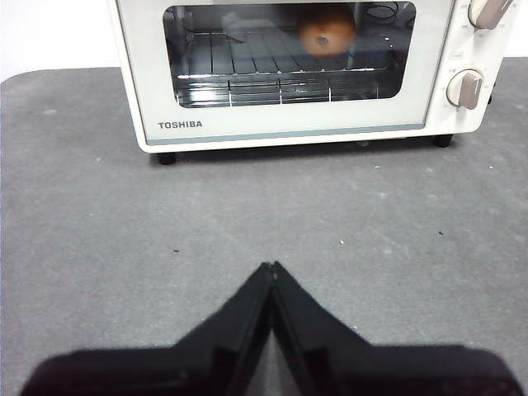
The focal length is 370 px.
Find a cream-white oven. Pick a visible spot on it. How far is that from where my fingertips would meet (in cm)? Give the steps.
Where the fingertips would meet: at (273, 288), depth ≈ 12.3 cm
Cream-white oven: at (343, 92), depth ≈ 37.5 cm
Ahead = object depth - fingertip depth = 37.5 - 12.3 = 25.2 cm
Right of the fingertips ≈ 7.2 cm
Down from the fingertips ≈ -13.5 cm
Distance = √(ahead² + right² + down²) = √(25.2² + 7.2² + (-13.5)²) = 29.5 cm
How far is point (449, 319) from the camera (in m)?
0.245
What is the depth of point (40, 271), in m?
0.282
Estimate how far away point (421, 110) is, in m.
0.392
